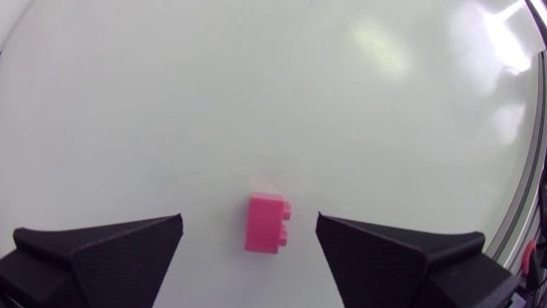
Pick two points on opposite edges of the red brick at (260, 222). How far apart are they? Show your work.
Physical size: about 2.2 cm
Edges: (246, 221), (285, 224)
Apparent size = sqrt((285 - 246)^2 + (224 - 221)^2) = 39 px
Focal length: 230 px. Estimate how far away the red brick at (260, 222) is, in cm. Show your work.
Depth = focal length * physical size / apparent size = 230 * 2.2 / 39 = 13.0 cm
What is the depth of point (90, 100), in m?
0.175
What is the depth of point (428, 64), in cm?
14.2
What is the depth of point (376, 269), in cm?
5.7
